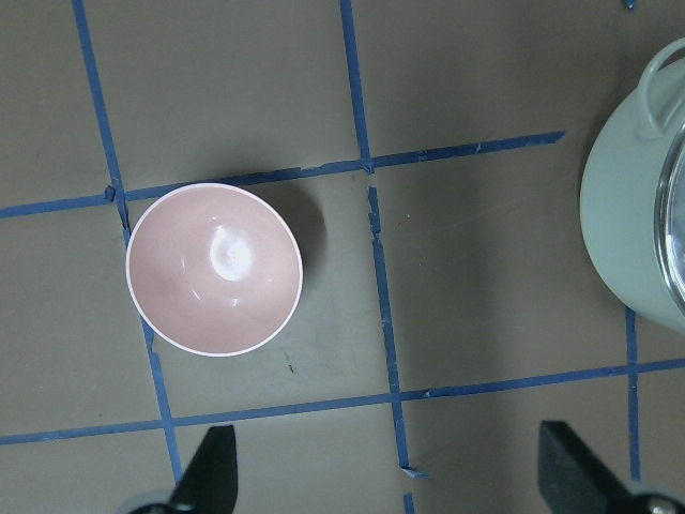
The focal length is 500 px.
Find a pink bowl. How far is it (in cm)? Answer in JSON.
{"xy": [215, 261], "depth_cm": 47.5}
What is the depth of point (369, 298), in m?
0.489
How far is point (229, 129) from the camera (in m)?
0.461
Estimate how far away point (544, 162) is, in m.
0.461
